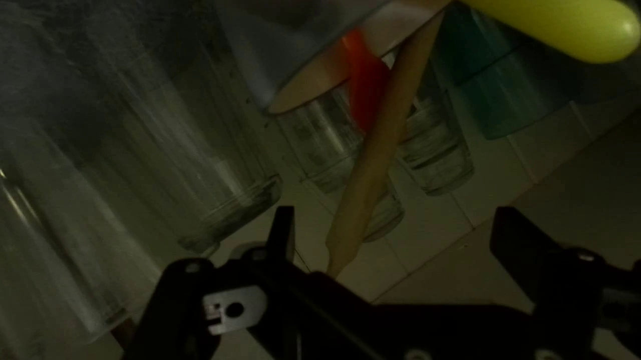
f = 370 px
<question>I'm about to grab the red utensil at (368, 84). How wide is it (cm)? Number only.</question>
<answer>2.1</answer>
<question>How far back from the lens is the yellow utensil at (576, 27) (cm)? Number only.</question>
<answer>8.8</answer>
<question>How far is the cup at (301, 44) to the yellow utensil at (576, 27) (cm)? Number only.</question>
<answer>6.7</answer>
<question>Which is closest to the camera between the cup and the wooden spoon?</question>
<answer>cup</answer>
